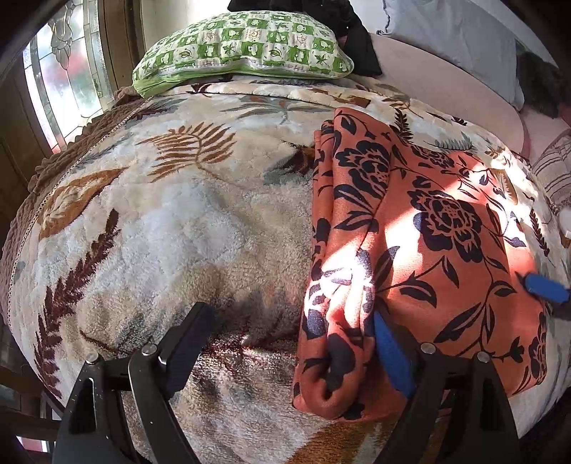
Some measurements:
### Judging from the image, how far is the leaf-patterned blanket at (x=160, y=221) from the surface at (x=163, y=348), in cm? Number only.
11.1

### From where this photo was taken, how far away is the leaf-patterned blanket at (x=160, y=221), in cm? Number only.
15.0

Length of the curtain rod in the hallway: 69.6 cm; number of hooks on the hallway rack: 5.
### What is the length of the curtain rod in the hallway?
69.6 cm

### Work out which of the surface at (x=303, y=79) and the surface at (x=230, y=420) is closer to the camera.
surface at (x=230, y=420)

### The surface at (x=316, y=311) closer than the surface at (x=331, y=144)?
Yep

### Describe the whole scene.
A piece of floral cloth lies partly folded on a padded surface covered by a leaf-patterned blanket, with dark gripper fingers reaching in from the bottom. Pillows and other fabrics sit towards the back. Patterned glass lets in light at the upper left.

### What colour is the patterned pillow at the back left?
It is green and white.

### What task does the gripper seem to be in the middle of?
It seems to be handling or folding a piece of patterned fabric.

